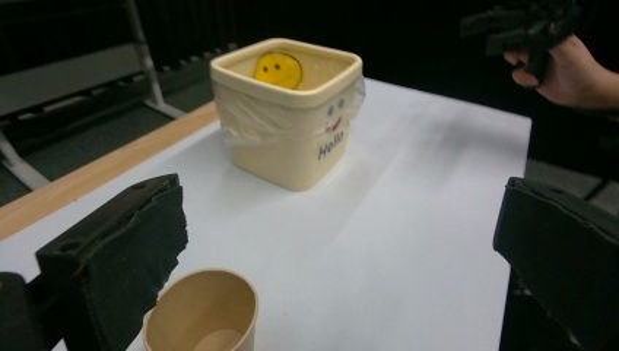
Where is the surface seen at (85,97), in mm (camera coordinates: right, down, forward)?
(-1491, -522, 2090)

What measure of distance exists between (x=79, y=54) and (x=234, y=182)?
1.759 m

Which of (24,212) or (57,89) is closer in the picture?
(24,212)

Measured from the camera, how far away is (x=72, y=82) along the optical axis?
5.456 ft

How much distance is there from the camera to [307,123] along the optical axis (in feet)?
1.209

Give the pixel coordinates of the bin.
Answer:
(288, 125)

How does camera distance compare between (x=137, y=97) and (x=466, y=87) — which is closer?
(x=466, y=87)

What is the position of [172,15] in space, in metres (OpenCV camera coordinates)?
(-1.047, -1.229, 2.412)

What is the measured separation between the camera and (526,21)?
43.0 centimetres

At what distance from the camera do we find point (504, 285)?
0.328 m

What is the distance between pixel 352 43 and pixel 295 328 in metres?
1.145

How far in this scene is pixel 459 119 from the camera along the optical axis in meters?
0.616

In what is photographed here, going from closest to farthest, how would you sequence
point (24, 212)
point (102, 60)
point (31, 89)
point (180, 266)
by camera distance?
point (180, 266)
point (24, 212)
point (31, 89)
point (102, 60)

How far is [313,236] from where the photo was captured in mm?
375

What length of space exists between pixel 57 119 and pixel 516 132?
2287mm

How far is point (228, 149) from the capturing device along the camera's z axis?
517 mm

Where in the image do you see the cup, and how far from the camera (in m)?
(200, 313), 0.260 m

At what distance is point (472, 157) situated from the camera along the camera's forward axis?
512 mm

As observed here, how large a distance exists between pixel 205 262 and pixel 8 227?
26.1 cm
